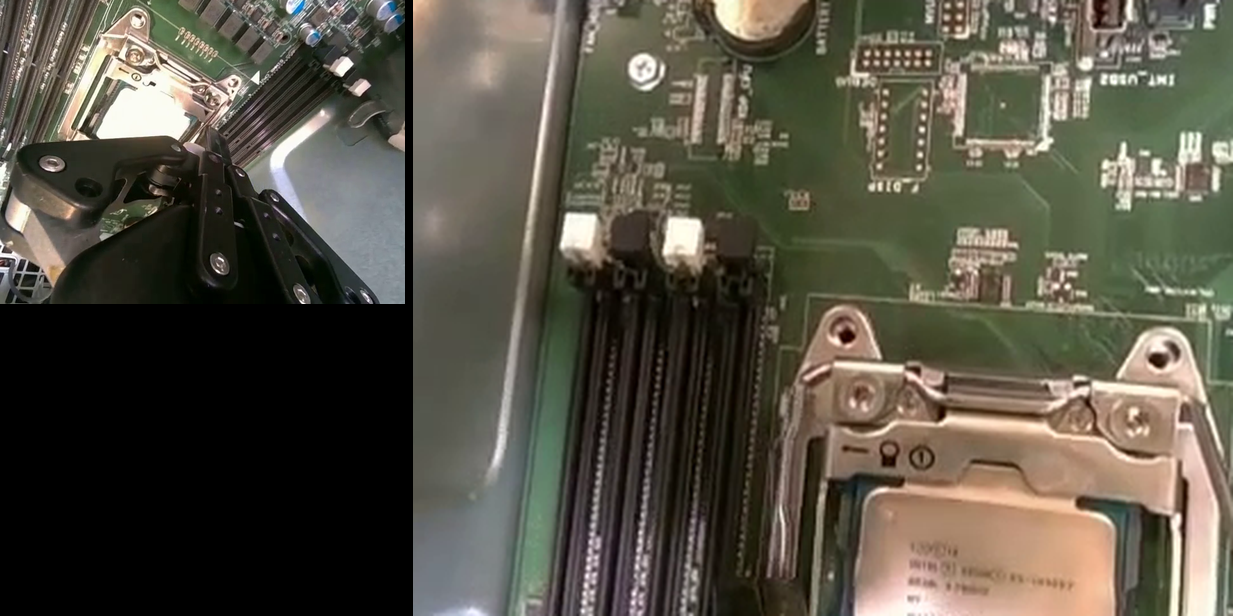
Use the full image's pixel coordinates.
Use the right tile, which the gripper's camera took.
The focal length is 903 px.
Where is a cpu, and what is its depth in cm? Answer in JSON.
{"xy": [974, 562], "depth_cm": 15.3}
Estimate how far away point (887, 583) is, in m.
0.16
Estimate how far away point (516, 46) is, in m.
0.18
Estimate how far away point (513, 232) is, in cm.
18.0
